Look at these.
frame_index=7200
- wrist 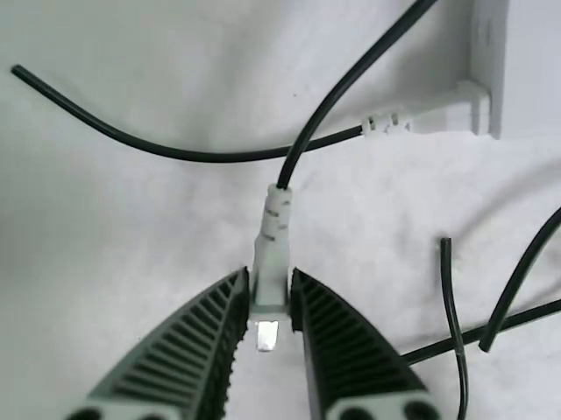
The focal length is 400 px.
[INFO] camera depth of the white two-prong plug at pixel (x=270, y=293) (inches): 5
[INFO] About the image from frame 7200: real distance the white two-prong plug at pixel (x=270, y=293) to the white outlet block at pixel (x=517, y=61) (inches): 4
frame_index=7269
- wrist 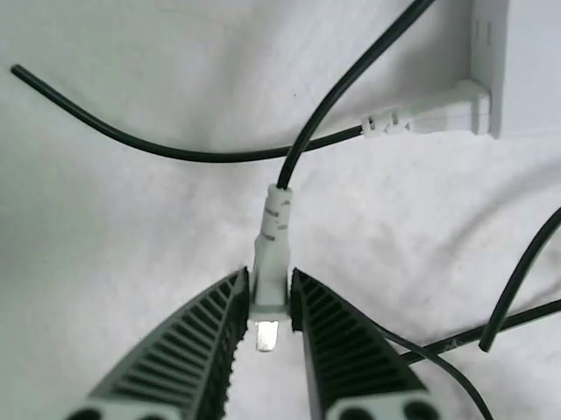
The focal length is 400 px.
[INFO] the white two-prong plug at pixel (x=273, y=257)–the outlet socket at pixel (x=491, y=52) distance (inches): 3
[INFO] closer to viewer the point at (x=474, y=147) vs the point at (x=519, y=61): point at (x=519, y=61)
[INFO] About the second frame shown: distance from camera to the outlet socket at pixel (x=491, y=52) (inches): 4
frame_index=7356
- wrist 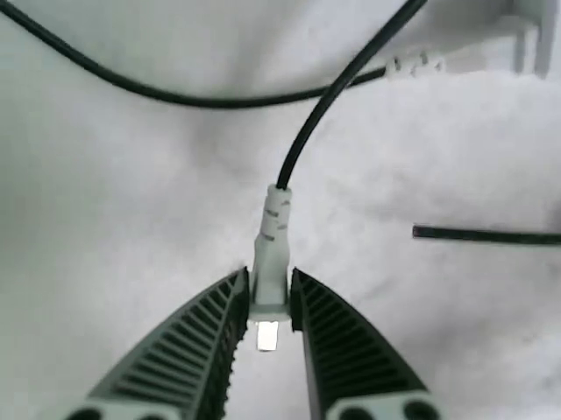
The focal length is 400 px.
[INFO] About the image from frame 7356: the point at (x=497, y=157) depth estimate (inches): 5
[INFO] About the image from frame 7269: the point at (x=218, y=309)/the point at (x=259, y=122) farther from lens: point at (x=259, y=122)
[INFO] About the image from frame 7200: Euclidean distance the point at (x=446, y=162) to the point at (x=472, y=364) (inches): 4
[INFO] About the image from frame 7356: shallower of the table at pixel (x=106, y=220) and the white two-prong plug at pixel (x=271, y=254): white two-prong plug
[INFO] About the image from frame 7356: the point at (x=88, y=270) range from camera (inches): 7
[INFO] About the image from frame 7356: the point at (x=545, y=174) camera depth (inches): 5
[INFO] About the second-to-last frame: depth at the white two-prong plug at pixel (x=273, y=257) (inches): 5
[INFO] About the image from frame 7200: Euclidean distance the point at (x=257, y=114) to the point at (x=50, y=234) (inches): 4
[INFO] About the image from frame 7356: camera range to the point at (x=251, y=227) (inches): 6
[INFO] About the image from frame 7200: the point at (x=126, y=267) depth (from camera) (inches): 6
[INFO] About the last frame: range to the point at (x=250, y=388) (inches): 9
